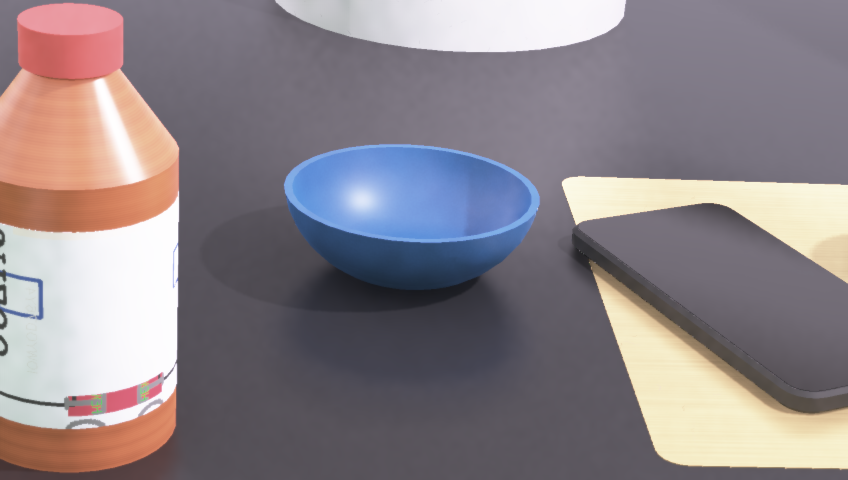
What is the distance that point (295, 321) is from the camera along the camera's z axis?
693 mm

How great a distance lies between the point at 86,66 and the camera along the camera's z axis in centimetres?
55.7

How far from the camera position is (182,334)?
26.72 inches

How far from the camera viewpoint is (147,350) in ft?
1.926

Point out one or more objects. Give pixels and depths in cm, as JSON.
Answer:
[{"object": "phone", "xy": [734, 295], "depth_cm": 71.6}, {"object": "bowl", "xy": [410, 209], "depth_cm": 76.9}]

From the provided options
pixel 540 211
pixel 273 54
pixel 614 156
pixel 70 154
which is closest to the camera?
pixel 70 154

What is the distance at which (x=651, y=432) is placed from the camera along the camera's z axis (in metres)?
0.634

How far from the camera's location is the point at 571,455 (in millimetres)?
618

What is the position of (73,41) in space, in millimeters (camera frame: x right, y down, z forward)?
(-99, -56, 553)

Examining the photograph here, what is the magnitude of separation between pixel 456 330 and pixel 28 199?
192mm

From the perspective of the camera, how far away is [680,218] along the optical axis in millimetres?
780

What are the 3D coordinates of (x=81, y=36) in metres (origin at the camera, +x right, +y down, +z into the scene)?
(-0.097, -0.058, 0.553)

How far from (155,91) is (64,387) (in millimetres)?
345

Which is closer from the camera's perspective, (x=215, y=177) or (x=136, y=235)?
(x=136, y=235)

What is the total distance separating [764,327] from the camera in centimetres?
69.3

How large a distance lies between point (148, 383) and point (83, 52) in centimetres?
10.4

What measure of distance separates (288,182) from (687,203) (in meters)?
0.183

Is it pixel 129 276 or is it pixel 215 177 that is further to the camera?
pixel 215 177
